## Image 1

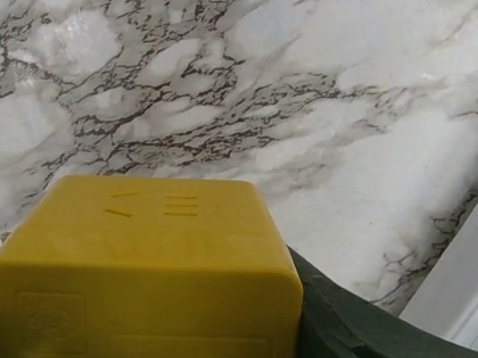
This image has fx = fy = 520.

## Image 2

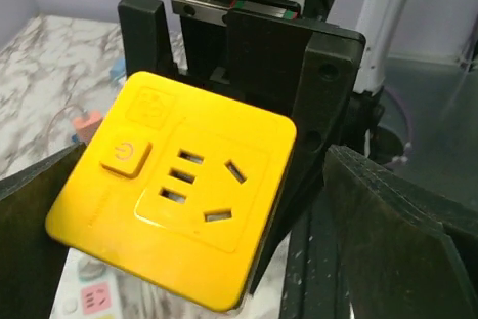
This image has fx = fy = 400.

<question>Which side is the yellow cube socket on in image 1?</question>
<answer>left</answer>
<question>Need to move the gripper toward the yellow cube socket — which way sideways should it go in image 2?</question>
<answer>left</answer>
